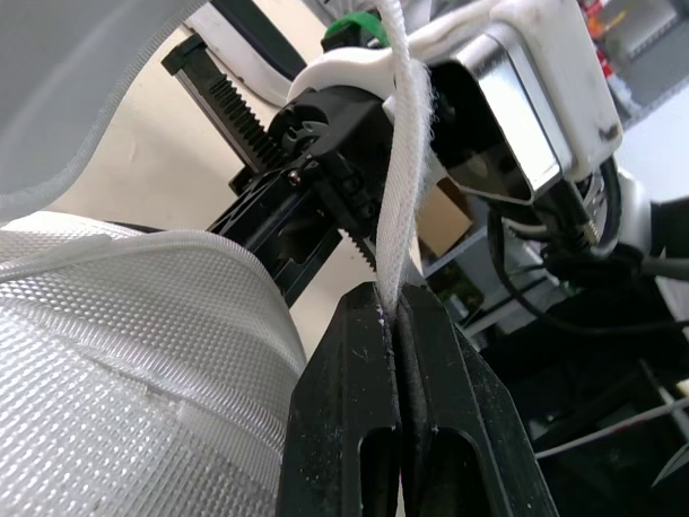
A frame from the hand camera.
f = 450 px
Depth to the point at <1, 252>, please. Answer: The camera is 3.6 in from the point at <1, 252>.
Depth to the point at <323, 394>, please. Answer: The camera is 2.4 in from the point at <323, 394>.
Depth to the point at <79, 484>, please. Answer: The camera is 2.6 in from the point at <79, 484>.
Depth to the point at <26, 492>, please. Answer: The camera is 2.5 in from the point at <26, 492>.
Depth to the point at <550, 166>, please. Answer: The camera is 3.9 in from the point at <550, 166>.
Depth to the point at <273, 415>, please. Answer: The camera is 3.7 in from the point at <273, 415>.
